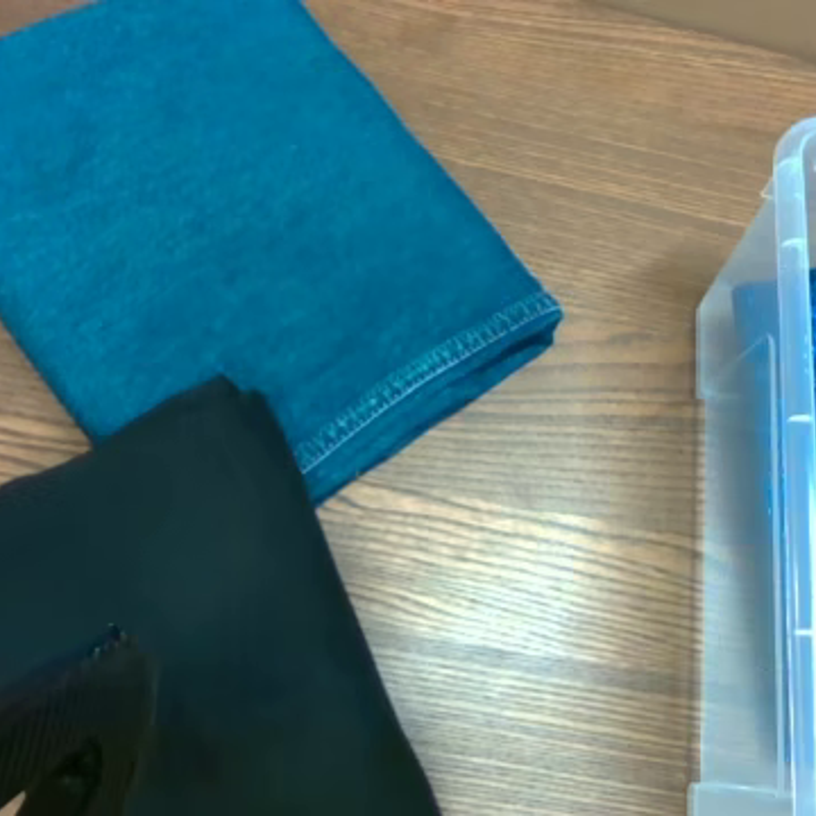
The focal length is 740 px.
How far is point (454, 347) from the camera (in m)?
0.355
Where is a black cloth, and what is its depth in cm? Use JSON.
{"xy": [155, 540], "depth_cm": 28.3}
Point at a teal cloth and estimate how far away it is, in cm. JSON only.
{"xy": [207, 223], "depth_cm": 36.0}
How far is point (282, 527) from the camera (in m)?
0.296
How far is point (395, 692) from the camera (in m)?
0.351
